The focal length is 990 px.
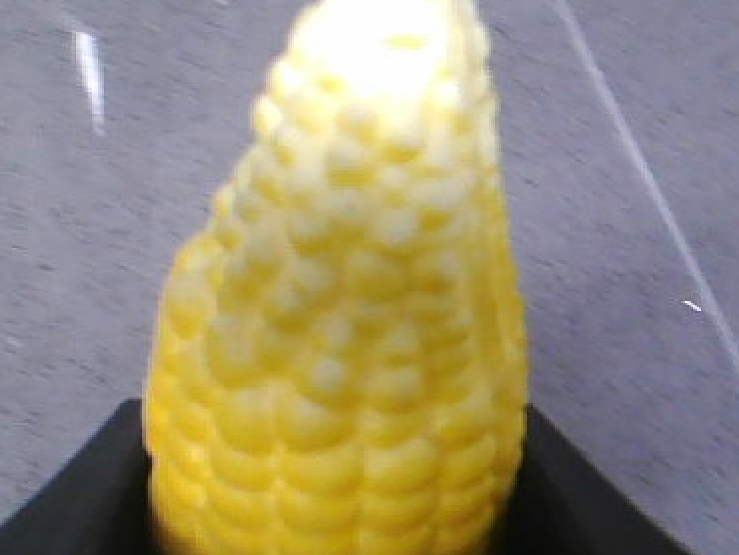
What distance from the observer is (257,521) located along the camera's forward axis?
0.305 ft

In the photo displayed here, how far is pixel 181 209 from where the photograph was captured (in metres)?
0.434

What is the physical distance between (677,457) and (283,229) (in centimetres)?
39.1

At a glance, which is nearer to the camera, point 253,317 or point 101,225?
point 253,317

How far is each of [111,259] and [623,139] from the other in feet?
0.844

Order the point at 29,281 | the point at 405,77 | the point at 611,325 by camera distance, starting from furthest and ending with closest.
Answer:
1. the point at 611,325
2. the point at 29,281
3. the point at 405,77

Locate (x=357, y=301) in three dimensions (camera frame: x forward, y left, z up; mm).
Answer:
(85, 1, -2)

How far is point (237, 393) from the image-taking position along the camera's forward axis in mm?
90

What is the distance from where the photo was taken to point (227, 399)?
0.091 m

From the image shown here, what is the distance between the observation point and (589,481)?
0.322ft

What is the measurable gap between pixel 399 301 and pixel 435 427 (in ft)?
0.044

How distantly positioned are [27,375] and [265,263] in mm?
336

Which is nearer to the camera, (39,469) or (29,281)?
(39,469)

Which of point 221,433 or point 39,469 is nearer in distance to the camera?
point 221,433

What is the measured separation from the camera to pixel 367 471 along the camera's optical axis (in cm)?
9.1

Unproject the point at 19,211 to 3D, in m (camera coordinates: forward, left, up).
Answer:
(0.419, 0.150, 0.028)

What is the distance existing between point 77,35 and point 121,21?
2.2cm

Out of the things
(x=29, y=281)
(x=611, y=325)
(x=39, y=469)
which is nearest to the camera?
(x=39, y=469)

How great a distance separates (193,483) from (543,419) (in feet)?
0.134

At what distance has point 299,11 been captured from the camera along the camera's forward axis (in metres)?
0.487

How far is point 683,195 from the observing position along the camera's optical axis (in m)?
0.492

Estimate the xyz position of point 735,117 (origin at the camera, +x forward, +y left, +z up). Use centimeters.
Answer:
(51.7, -18.8, 8.3)

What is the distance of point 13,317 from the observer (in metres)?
0.402
